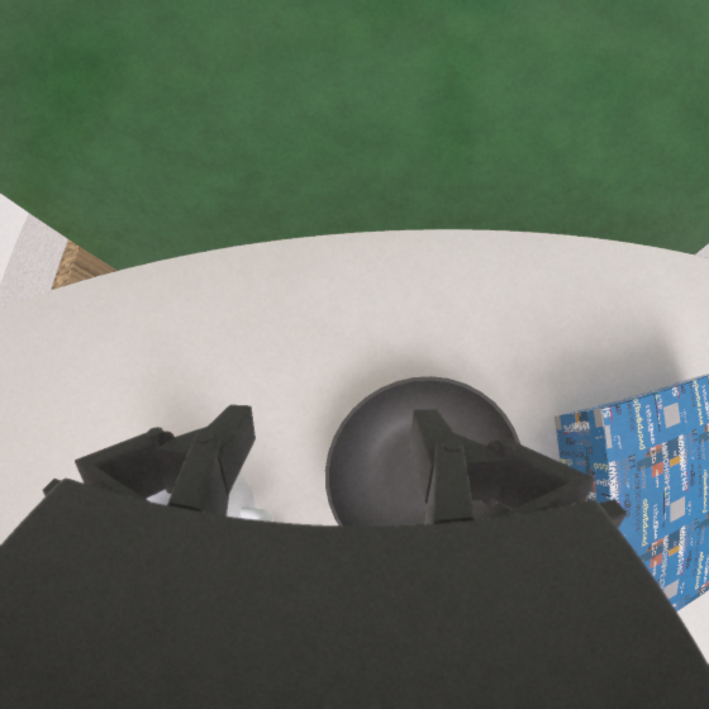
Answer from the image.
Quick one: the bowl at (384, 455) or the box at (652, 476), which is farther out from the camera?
The bowl.
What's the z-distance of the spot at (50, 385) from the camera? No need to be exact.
36 centimeters.
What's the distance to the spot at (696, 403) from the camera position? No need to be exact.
15 centimeters.
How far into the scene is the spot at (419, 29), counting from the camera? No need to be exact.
27 centimeters.
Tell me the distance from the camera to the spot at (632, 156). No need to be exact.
38 centimeters.
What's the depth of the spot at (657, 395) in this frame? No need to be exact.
16 centimeters.
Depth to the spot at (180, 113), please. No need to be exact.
39 centimeters.
